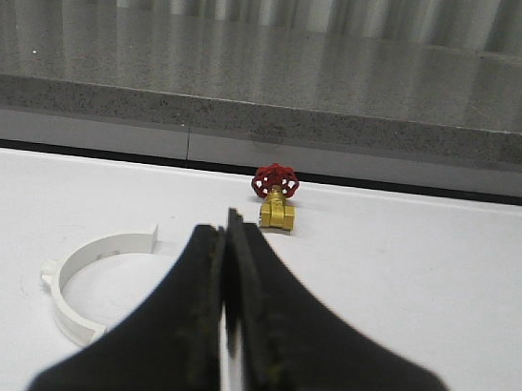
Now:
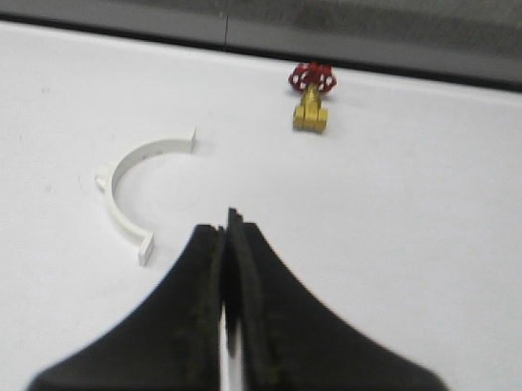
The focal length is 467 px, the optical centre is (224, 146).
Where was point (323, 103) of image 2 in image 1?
[288, 205]
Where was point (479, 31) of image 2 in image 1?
[425, 137]
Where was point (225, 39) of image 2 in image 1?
[187, 155]
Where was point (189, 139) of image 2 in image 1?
[150, 235]
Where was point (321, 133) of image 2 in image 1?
[289, 232]
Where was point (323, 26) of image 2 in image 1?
[281, 137]
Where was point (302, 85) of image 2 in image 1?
[265, 190]
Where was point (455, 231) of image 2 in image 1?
[446, 322]
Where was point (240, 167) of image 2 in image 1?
hidden
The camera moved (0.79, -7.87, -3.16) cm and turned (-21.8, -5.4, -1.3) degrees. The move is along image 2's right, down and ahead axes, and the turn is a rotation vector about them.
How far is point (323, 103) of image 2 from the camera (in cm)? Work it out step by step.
Same point in image 1: (288, 205)
Lens distortion: small
With the camera's turn undone = (288, 205) rotated by (21.8, 5.4, 1.3) degrees = (337, 26)
Parallax in y = 26 - 103 = -77 px
Pixels from centre = 26 - 146 = -120 px
Depth = (focal length · move down - pixels from centre · move ahead) / parallax = (467 · (-7.87) - (-120) · (-3.16)) / (-77) = (-3675.29 - 379.2) / (-77) = -4054.49 / (-77) = 52.7 cm
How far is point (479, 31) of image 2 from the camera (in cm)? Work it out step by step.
Same point in image 1: (425, 137)
Lens distortion: small
With the camera's turn undone = (425, 137) rotated by (21.8, 5.4, 1.3) degrees = (503, -51)
Parallax in y = -51 - 31 = -82 px
Pixels from centre = -51 - 146 = -197 px
Depth = (focal length · move down - pixels from centre · move ahead) / parallax = (467 · (-7.87) - (-197) · (-3.16)) / (-82) = (-3675.29 - 622.52) / (-82) = -4297.81 / (-82) = 52.4 cm
